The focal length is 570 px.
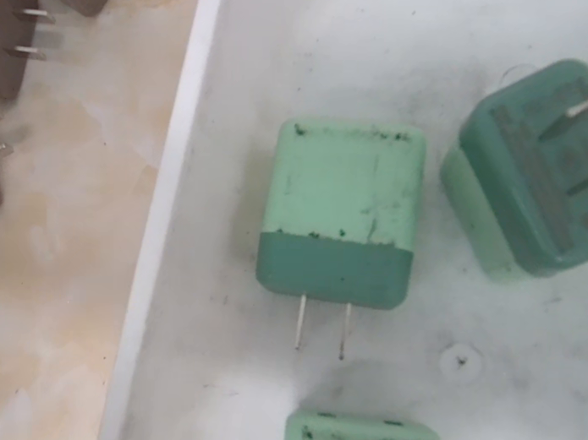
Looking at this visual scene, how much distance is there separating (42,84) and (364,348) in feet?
0.491

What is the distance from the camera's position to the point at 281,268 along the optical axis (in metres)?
0.164

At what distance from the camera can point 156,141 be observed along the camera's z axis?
0.206m

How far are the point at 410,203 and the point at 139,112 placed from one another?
10.3 centimetres

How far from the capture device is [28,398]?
0.188 meters

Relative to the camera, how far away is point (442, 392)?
0.179 metres

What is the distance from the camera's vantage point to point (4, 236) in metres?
0.202

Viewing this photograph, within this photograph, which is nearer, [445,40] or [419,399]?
[419,399]

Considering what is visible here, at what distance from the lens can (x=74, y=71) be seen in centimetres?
21.4

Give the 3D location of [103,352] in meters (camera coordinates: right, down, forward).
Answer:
(-0.068, 0.044, 0.190)

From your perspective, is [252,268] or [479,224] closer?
[479,224]

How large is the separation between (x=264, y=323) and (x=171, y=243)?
0.065 meters

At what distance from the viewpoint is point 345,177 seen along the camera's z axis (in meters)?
0.167

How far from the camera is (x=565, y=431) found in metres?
0.176

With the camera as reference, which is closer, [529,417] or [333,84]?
[529,417]

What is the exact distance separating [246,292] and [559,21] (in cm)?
12.1

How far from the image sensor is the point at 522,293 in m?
0.185

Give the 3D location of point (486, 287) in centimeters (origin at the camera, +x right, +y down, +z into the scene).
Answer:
(5.6, 2.1, 18.5)

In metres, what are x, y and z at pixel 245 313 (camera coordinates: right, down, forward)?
(-0.017, 0.030, 0.189)

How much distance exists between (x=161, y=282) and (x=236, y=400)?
6.9 centimetres

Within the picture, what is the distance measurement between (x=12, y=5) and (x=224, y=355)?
14.1cm
